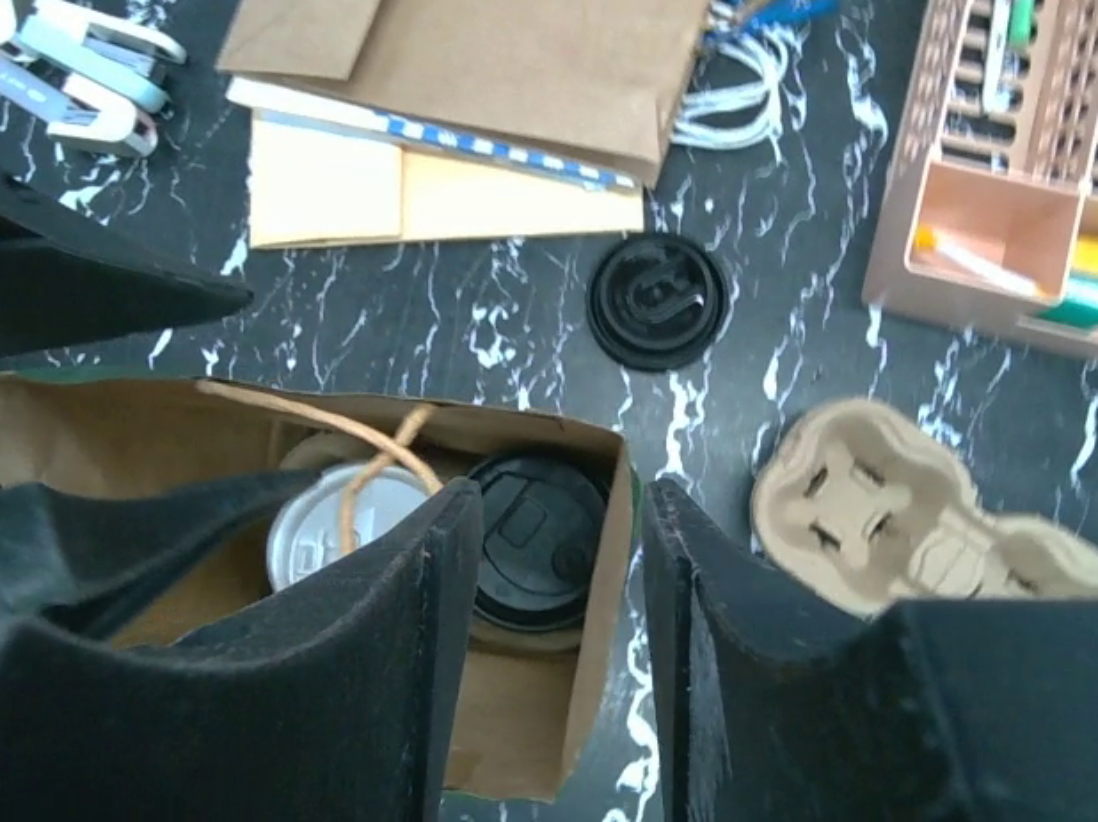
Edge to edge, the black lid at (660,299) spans 3 inches.
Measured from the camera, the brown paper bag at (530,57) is 19 inches away.
